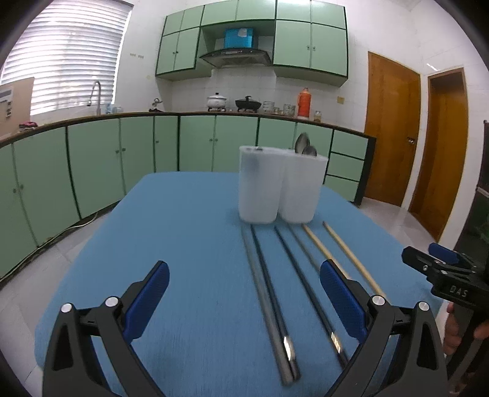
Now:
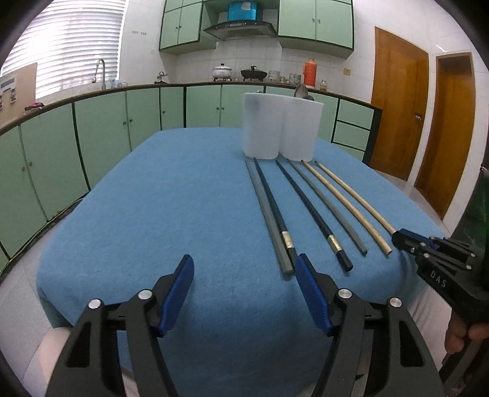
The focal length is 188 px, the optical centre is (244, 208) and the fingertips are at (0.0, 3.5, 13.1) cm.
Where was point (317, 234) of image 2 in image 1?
[319, 332]
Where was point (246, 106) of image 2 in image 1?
[244, 165]
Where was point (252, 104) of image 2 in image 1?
[250, 164]
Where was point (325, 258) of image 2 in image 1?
[325, 360]
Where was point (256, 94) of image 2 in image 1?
[255, 153]
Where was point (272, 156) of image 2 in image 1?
[270, 219]
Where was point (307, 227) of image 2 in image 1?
[308, 325]
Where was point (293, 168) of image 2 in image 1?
[293, 236]
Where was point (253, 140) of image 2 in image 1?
[250, 204]
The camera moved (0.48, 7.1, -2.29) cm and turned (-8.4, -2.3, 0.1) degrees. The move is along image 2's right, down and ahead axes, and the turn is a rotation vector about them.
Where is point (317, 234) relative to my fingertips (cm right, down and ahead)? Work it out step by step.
In image 1: (319, 332)
Lens distortion: too large to triangulate
Depth ≈ 17.6 cm
Right of the camera ≈ 7.2 cm
Down from the camera ≈ 2.6 cm
From the fingertips = (right, down, depth) − fingertips = (7.2, 2.6, 17.6) − (0.0, 3.5, 13.1) = (7.2, -0.9, 4.5) cm
If I closed now, would that point be between the fingertips? no
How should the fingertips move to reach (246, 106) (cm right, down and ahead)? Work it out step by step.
In image 1: (244, 165)
Lens distortion: too large to triangulate
Depth ≈ 29.2 cm
Right of the camera ≈ 0.4 cm
Down from the camera ≈ -17.6 cm
From the fingertips = (right, down, depth) − fingertips = (0.4, -17.6, 29.2) − (0.0, 3.5, 13.1) = (0.4, -21.1, 16.1) cm
If I closed now, would that point be between the fingertips? no
